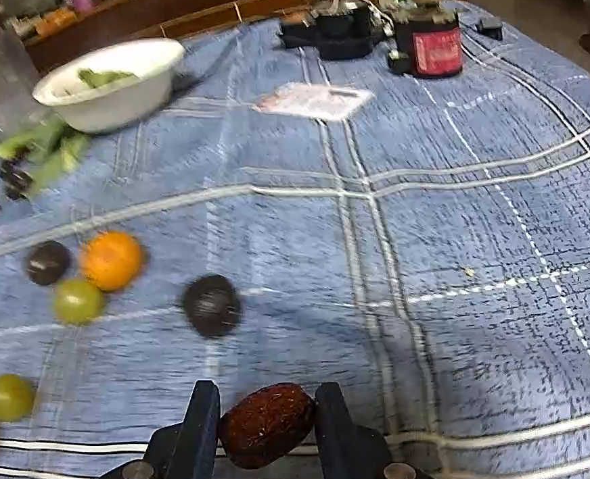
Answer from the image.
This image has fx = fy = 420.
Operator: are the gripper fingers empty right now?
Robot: No, they're holding something
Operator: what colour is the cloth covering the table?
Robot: The cloth is blue with pale lines.
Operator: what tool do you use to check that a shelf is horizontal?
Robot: A spirit level
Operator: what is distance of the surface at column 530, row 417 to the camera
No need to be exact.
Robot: 5 in
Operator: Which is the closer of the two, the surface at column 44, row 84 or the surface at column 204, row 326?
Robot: the surface at column 204, row 326
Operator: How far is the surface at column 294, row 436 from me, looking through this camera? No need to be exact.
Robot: 4 in
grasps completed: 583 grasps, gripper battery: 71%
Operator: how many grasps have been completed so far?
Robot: 583 grasps have been completed.
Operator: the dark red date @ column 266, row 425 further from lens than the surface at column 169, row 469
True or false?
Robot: true
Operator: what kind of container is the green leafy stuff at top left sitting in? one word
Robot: Bowl
